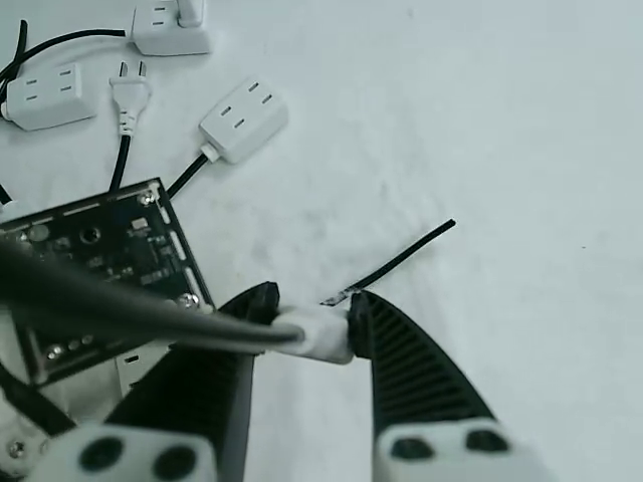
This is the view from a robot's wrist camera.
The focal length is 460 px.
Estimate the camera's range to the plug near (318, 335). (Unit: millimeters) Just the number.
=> 125
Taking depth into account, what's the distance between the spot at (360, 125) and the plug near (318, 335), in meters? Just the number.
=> 0.179
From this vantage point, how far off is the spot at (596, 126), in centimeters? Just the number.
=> 26.1
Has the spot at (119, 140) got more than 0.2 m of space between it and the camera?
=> yes
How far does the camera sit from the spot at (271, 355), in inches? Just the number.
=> 9.2
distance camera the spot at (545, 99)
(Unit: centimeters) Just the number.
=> 26.9
